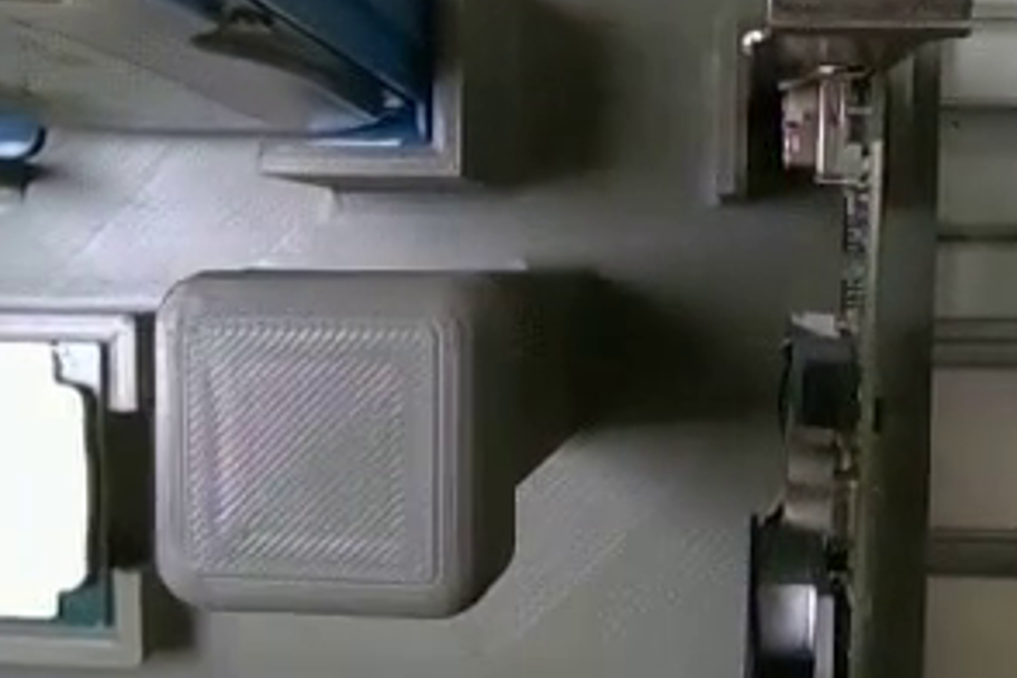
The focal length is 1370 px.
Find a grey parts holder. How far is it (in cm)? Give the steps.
Position in the image: (354, 416)
Edges: (363, 275), (363, 614)
Span in pixels = 614 − 275 = 339 px
Real span ≈ 2.9 cm
Distance = focal length × real span / span in pixels = 1370 × 2.9 / 339 = 11.7 cm
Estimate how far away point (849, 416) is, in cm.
17.6
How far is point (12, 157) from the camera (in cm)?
25.3
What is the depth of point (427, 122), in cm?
22.1
